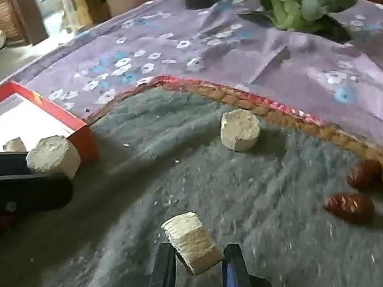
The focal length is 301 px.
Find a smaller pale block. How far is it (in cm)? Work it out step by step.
Location: (193, 243)
Opposite edges: (175, 215), (210, 268)
Size in pixels = √((210 - 175)² + (268 - 215)²) = 64 px
Physical size ≈ 2.5 cm
Distance from the camera = focal length × physical size / size in pixels = 301 × 2.5 / 64 = 11.8 cm
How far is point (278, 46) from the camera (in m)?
0.338
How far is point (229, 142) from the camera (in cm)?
21.8
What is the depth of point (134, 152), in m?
0.241
